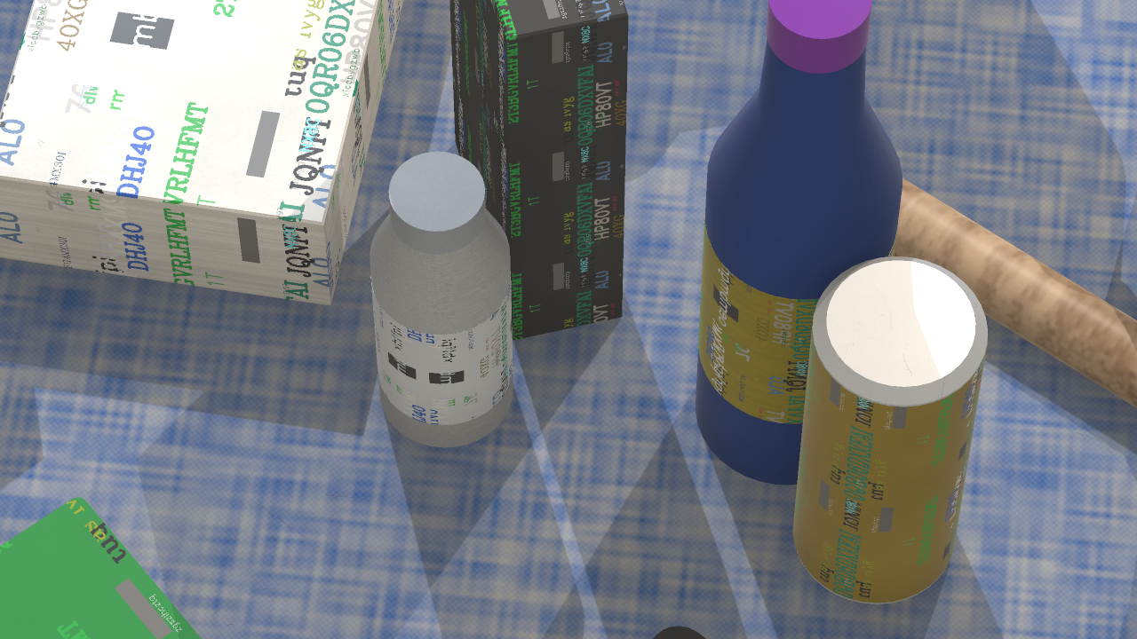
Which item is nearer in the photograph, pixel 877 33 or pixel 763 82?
pixel 763 82

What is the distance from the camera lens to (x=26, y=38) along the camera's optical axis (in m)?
1.416

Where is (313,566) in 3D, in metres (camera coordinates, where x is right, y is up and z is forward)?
(-0.084, -0.081, 1.366)

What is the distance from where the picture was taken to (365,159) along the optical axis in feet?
4.756

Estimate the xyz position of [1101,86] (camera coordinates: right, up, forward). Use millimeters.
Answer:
(187, 82, 1468)

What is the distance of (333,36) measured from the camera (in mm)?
1416

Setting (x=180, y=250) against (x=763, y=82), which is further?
(x=180, y=250)

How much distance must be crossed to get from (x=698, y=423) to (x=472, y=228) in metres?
0.135

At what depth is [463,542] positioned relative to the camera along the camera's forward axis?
1371 millimetres

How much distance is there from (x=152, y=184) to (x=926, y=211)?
10.23 inches

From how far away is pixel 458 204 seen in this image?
1297mm

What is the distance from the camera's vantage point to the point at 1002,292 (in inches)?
54.98

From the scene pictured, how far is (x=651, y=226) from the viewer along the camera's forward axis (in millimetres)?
1437

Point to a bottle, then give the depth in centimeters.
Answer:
(441, 304), 131.7 centimeters

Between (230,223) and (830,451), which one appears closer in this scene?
(830,451)

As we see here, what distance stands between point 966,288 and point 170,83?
0.978 feet

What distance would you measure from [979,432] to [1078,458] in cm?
3.4

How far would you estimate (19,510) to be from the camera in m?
1.377
